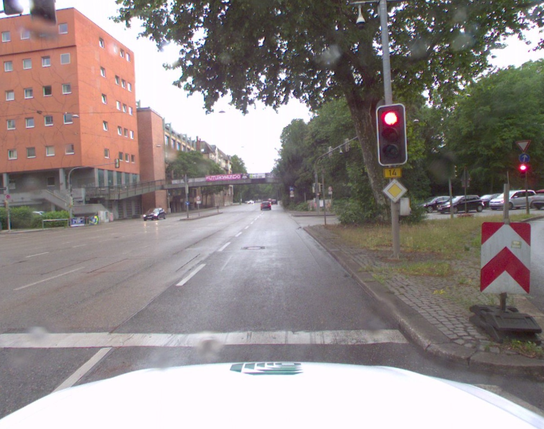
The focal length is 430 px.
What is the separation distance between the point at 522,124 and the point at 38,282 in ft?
193

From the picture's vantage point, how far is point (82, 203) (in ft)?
182

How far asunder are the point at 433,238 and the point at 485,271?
31.5 feet

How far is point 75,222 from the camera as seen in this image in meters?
44.2

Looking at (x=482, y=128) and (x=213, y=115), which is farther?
(x=482, y=128)

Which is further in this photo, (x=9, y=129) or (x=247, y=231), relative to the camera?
(x=9, y=129)

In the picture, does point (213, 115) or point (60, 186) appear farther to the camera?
point (60, 186)

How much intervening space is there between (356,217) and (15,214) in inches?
1508

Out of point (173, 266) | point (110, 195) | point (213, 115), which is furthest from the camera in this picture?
point (110, 195)

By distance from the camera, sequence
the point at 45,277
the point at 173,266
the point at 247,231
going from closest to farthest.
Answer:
the point at 45,277 < the point at 173,266 < the point at 247,231

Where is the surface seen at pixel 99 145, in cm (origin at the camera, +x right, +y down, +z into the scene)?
(-2430, -962, 5991)

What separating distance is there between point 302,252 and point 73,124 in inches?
2046

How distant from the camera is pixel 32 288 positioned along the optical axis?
27.3ft

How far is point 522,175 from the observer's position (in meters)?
62.8

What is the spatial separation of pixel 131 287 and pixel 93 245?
1068cm

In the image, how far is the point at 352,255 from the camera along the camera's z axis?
1074 centimetres

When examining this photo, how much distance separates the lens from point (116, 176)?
64.6m

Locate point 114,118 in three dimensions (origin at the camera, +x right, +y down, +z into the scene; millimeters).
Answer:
(-23924, -14309, 64423)

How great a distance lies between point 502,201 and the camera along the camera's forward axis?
37.5 meters

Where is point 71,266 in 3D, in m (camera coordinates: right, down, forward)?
(-5.32, 1.34, 11.35)

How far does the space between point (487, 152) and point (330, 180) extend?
2001 centimetres

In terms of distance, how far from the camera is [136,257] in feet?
42.5

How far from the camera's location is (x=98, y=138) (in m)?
59.8
